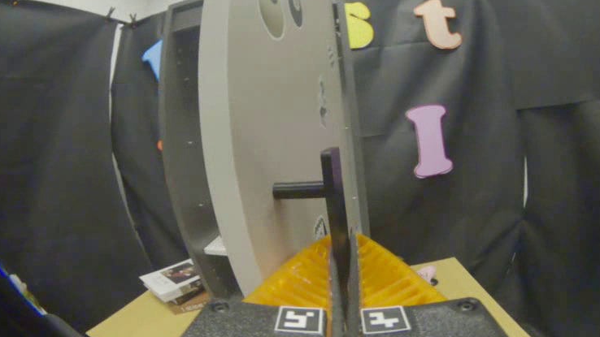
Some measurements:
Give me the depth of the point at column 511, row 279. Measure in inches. 33
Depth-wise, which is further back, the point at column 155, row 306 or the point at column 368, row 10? point at column 368, row 10
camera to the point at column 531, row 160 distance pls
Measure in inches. 29
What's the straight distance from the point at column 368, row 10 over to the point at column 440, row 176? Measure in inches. 31
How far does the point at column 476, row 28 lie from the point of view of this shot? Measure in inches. 30
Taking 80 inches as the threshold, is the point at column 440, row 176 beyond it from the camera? No
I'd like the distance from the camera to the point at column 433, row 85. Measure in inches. 33
